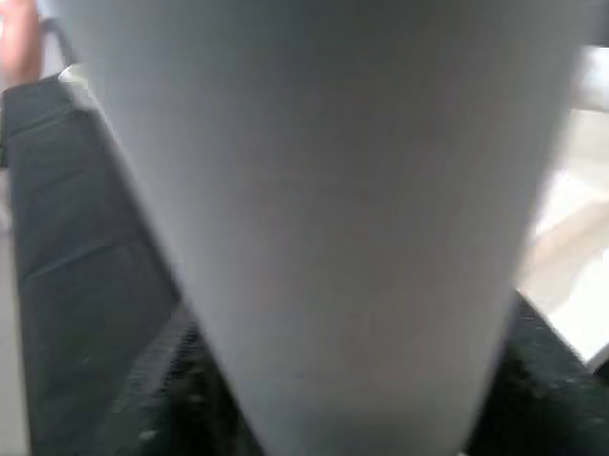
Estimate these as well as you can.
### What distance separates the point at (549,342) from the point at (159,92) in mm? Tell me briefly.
Estimated: 63 mm.

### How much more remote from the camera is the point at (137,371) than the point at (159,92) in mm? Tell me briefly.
23 mm, approximately.

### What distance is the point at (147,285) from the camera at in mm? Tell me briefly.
285 mm or so.

